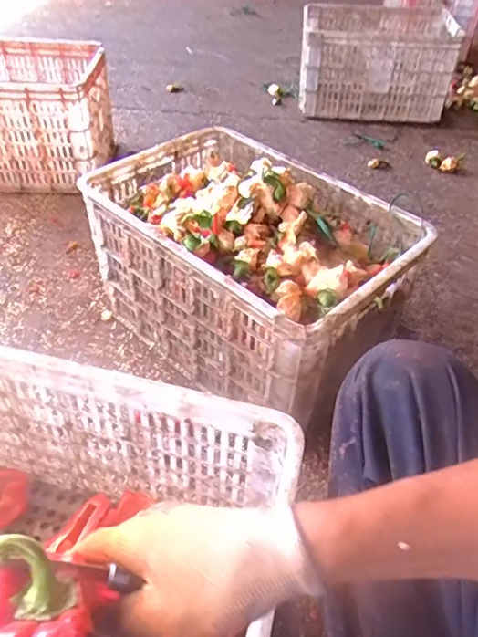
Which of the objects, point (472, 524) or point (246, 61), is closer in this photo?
point (472, 524)

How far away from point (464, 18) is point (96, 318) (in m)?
1.11

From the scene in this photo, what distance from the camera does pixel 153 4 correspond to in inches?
80.22

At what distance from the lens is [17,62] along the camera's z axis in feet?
4.11

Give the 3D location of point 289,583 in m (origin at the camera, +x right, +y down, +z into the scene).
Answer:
(0.028, 0.145, 0.277)

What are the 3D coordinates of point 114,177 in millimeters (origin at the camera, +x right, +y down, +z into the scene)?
(-215, -243, 877)

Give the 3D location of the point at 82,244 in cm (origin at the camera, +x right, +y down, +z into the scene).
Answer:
(-34.7, -16.5, 112.8)

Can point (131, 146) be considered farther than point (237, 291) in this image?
Yes

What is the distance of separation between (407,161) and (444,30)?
0.28m

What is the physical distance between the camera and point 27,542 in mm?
278

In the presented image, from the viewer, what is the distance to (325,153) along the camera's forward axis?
50.56 inches

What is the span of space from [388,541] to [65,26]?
223.6 centimetres

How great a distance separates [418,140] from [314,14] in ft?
1.51

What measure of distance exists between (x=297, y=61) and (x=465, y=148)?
60.9 centimetres

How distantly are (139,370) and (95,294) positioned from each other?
214 millimetres

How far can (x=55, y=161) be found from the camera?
1.21 meters

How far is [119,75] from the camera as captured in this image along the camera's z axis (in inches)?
64.44

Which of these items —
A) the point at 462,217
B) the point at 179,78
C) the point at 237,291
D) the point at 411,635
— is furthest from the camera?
the point at 179,78

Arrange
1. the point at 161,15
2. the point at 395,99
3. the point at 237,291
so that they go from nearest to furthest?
the point at 237,291 < the point at 395,99 < the point at 161,15

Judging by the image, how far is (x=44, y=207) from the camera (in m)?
1.23

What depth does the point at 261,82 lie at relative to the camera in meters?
1.49

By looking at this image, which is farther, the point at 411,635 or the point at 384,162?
the point at 384,162

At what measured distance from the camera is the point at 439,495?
0.998 ft
